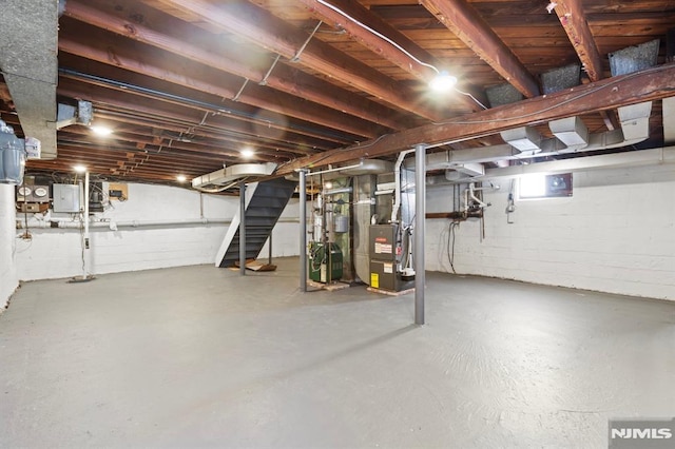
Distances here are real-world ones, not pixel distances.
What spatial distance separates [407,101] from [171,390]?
9.48 feet

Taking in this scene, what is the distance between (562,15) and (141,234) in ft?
27.2

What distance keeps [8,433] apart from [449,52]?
3482mm

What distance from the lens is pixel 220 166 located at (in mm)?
5742

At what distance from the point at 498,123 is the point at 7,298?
21.6 feet

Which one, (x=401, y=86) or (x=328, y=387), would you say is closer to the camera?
(x=328, y=387)

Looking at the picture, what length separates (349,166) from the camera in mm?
4719

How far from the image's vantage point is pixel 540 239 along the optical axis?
17.6ft

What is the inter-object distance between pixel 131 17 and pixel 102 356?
8.30 feet

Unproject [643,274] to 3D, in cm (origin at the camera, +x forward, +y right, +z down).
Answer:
(439, 438, 72)

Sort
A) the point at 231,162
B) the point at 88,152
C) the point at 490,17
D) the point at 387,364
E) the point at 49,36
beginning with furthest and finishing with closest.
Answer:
the point at 231,162 > the point at 88,152 > the point at 387,364 > the point at 490,17 > the point at 49,36

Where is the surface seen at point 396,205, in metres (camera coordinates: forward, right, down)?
(4.62, 0.88, -0.29)

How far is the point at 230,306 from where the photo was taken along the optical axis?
4066mm

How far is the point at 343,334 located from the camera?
9.93ft

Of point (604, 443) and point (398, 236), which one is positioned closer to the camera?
point (604, 443)

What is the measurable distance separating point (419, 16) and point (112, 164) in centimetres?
595

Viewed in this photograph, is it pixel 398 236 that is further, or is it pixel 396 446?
pixel 398 236

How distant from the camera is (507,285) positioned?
5.30 m

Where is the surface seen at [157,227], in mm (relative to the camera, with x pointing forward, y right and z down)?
(7555, -4426, 65)

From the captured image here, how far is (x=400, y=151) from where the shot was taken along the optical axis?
12.2 ft

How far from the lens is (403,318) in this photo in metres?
3.50

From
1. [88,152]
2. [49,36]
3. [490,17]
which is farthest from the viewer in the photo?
[88,152]

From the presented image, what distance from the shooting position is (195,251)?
812cm
